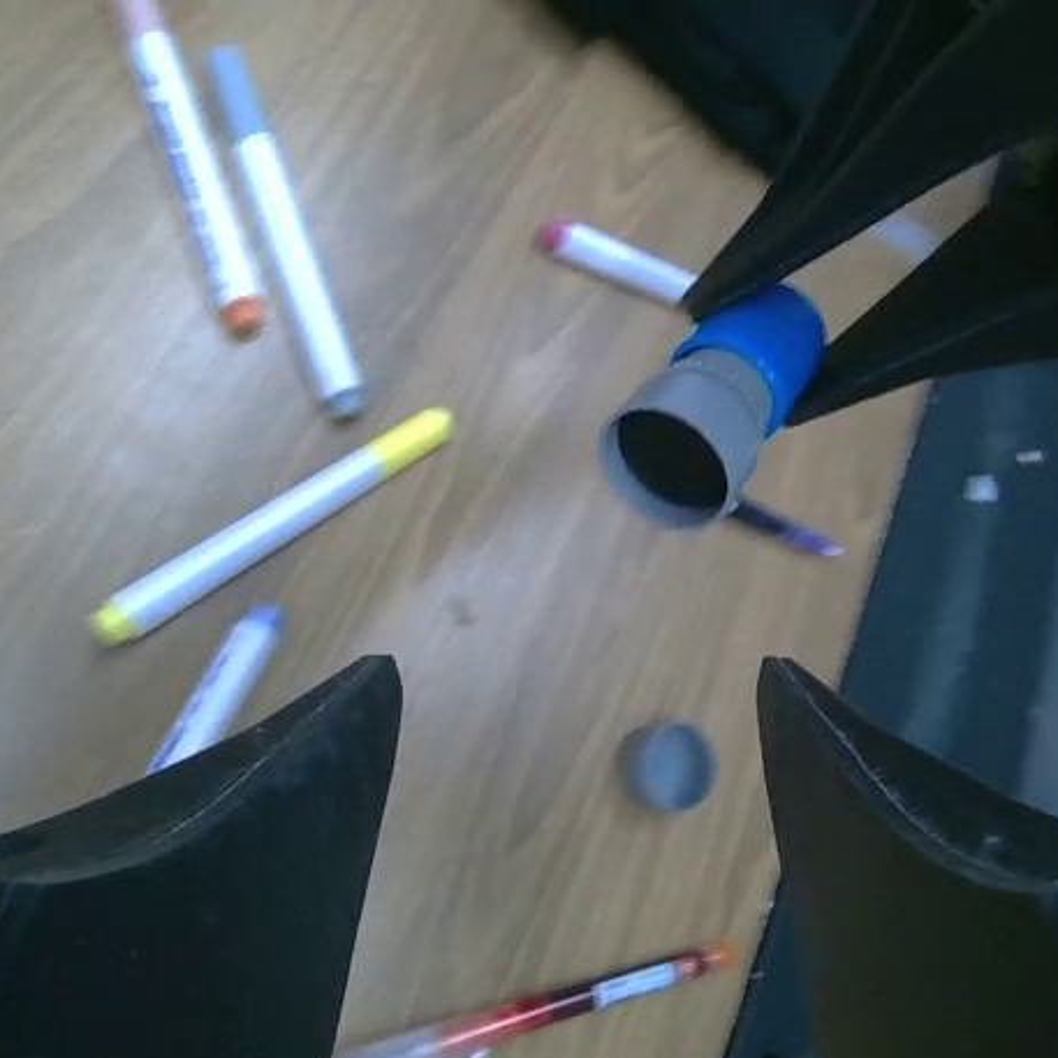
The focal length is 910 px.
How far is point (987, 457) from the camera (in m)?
0.48
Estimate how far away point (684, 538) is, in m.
0.36
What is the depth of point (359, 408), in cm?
29.4
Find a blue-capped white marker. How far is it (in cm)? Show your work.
Position in the image: (255, 151)
Edges: (217, 48), (351, 416)
Span in pixels = sqrt((351 - 217)^2 + (416 - 48)^2) = 392 px
Actual span: about 12.5 cm
Depth = focal length * actual span / span in pixels = 910 * 12.5 / 392 = 29.0 cm
